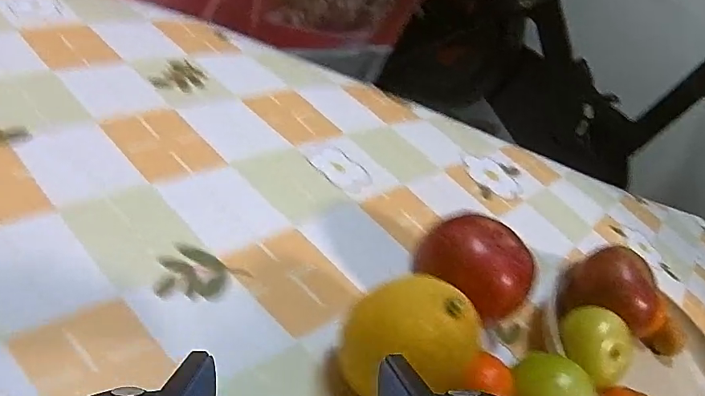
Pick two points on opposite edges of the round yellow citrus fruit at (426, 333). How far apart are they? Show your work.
True size ≈ 5.7 cm
Edges: (339, 346), (480, 326)
Apparent size = √((480 − 339)² + (346 − 326)²) = 142 px
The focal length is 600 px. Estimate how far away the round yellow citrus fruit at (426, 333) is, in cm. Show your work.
Distance = focal length × true size ÷ apparent size = 600 × 5.7 ÷ 142 = 24.1 cm
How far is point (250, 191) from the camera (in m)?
0.328
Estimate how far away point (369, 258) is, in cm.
32.7
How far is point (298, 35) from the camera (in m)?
1.144
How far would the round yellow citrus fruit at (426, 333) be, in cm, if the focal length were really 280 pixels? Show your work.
Distance = focal length × true size ÷ apparent size = 280 × 5.7 ÷ 142 = 11.2 cm
